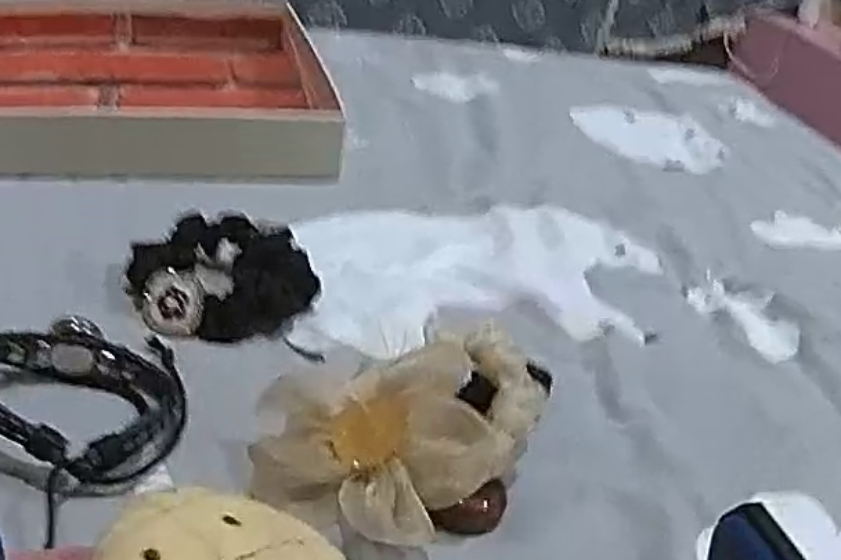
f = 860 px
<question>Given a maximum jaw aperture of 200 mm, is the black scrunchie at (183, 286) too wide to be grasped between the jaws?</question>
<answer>no</answer>
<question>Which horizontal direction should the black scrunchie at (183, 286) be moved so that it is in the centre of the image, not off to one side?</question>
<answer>right</answer>
